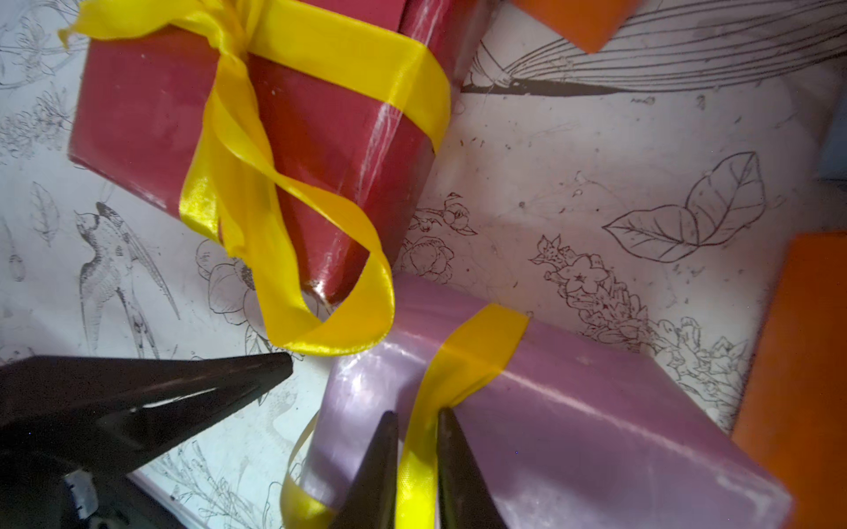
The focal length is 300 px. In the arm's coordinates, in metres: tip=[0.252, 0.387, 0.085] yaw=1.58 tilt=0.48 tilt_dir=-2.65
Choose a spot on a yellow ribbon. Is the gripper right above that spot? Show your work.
Yellow ribbon: at (463, 363)
Going straight down, the gripper lands at: (418, 428)
Gap right in the image ≈ 0.013 m
Gap up in the image ≈ 0.021 m
Image right, in the arm's axes = (cos(yaw), sin(yaw)) = (cos(1.58), sin(1.58)) = (-0.009, 1.000)
Image up, in the arm's axes = (-sin(yaw), cos(yaw)) = (-1.000, -0.009)
Move = gap right × image right + gap up × image up = 0.013 × (-0.009, 1.000) + 0.021 × (-1.000, -0.009) = (-0.021, 0.013) m
New position = tip + move = (0.252, 0.387) + (-0.021, 0.013) = (0.231, 0.400) m
Distance to move = √((-0.021)² + 0.013²) = 0.025 m
Lined up (within 0.02 m)? 0.025 ≥ 0.02, so no
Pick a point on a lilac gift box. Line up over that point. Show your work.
Lilac gift box: at (572, 412)
Going straight down, the gripper lands at: (418, 428)
Gap right in the image ≈ 0.045 m
Gap up in the image ≈ 0.011 m
Image right, in the arm's axes = (cos(yaw), sin(yaw)) = (cos(1.58), sin(1.58)) = (-0.009, 1.000)
Image up, in the arm's axes = (-sin(yaw), cos(yaw)) = (-1.000, -0.009)
Move = gap right × image right + gap up × image up = 0.045 × (-0.009, 1.000) + 0.011 × (-1.000, -0.009) = (-0.011, 0.045) m
New position = tip + move = (0.252, 0.387) + (-0.011, 0.045) = (0.241, 0.432) m
Distance to move = √((-0.011)² + 0.045²) = 0.046 m
Lined up before the move (within 0.02 m)? 0.046 ≥ 0.02, so no
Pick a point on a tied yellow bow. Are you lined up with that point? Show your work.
Tied yellow bow: at (257, 191)
Going straight down, the gripper lands at: (418, 428)
Gap right in the image ≈ -0.050 m
Gap up in the image ≈ 0.069 m
Image right, in the arm's axes = (cos(yaw), sin(yaw)) = (cos(1.58), sin(1.58)) = (-0.009, 1.000)
Image up, in the arm's axes = (-sin(yaw), cos(yaw)) = (-1.000, -0.009)
Move = gap right × image right + gap up × image up = -0.050 × (-0.009, 1.000) + 0.069 × (-1.000, -0.009) = (-0.069, -0.051) m
New position = tip + move = (0.252, 0.387) + (-0.069, -0.051) = (0.183, 0.336) m
Distance to move = √((-0.069)² + (-0.051)²) = 0.086 m
Lined up (within 0.02 m)? 0.086 ≥ 0.02, so no
